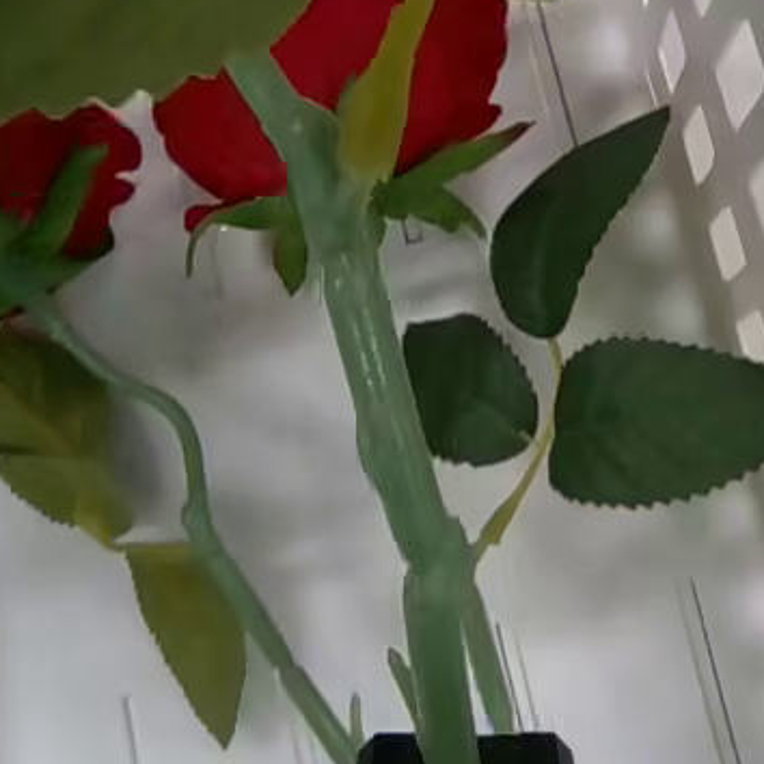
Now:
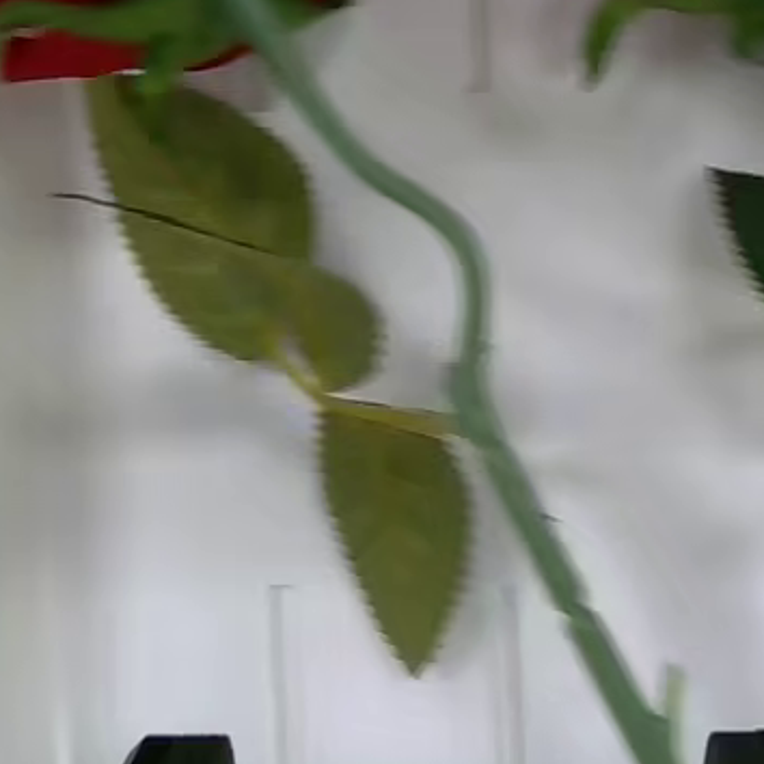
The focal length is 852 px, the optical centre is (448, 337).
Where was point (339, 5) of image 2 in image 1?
[108, 250]
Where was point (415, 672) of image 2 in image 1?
[225, 743]
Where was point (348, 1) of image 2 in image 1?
[115, 245]
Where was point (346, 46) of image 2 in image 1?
[117, 279]
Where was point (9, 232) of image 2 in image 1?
out of view
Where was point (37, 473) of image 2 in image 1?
out of view
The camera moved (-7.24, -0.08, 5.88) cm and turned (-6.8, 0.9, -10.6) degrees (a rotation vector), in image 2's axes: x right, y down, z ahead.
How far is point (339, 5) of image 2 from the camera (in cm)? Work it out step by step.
In image 1: (108, 250)
Lens distortion: small
With the camera's turn undone = (108, 250) rotated by (6.8, -0.9, 10.6) degrees = (116, 81)
Parallax in x = 116 - 339 = -223 px
Pixels from centre = 116 - 448 = -332 px
Depth = (focal length * move right - pixels from centre * move ahead) / parallax = (852 * (-7.24) - (-332) * 5.88) / (-223) = (-6168.48 - (-1952.16)) / (-223) = -4216.32 / (-223) = 18.9 cm
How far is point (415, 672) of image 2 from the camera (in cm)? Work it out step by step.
In image 1: (225, 743)
Lens distortion: small
With the camera's turn undone = (225, 743) rotated by (6.8, -0.9, 10.6) degrees = (162, 581)
Parallax in x = 162 - 415 = -253 px
Pixels from centre = 162 - 448 = -286 px
Depth = (focal length * move right - pixels from centre * move ahead) / parallax = (852 * (-7.24) - (-286) * 5.88) / (-253) = (-6168.48 - (-1681.68)) / (-253) = -4486.8 / (-253) = 17.7 cm
